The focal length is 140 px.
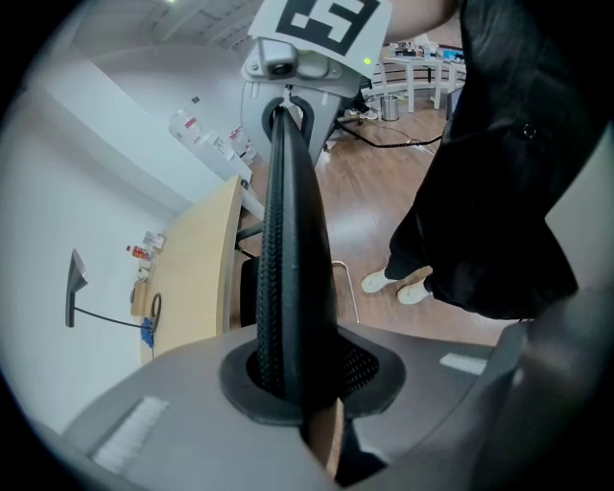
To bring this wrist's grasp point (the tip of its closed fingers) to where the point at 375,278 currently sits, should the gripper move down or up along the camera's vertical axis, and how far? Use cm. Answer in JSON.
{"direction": "down", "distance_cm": 16.7}

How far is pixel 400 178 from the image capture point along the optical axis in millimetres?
1074

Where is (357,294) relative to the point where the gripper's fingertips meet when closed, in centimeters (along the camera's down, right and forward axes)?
(29.3, 33.4, 79.6)

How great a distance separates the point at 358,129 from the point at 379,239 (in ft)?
5.14

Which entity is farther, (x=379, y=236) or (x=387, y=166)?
(x=387, y=166)

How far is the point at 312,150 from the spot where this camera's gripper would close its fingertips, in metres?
0.15

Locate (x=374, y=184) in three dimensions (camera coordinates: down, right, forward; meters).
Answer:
(-0.523, 0.603, 1.151)

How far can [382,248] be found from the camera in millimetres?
946

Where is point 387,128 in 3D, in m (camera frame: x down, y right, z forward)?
(-1.430, 1.003, 1.367)

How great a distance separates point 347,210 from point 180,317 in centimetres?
124.8

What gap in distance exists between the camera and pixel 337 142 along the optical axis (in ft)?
5.14

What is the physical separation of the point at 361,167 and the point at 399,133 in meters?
0.77

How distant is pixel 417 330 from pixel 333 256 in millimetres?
761

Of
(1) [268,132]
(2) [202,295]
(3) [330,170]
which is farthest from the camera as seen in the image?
(3) [330,170]

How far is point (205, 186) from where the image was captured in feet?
4.09

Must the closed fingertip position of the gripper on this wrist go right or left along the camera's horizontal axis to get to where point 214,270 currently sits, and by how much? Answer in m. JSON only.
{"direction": "left", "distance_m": 0.294}

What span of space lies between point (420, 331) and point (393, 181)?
116.8 cm

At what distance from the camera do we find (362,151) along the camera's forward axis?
1353mm

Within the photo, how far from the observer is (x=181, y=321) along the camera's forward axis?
0.39m

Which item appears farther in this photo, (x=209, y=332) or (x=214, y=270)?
(x=214, y=270)

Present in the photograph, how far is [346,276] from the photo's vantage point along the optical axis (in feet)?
3.21

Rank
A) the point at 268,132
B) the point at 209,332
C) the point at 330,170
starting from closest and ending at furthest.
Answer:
the point at 268,132 < the point at 209,332 < the point at 330,170

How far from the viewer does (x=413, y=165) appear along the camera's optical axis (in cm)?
106.3

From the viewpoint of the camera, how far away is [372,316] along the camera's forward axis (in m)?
0.81

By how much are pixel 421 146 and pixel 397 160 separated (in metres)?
0.39

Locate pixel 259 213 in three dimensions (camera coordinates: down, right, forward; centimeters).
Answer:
(-16.7, -26.0, 76.5)

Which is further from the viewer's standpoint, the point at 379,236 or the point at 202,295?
the point at 379,236
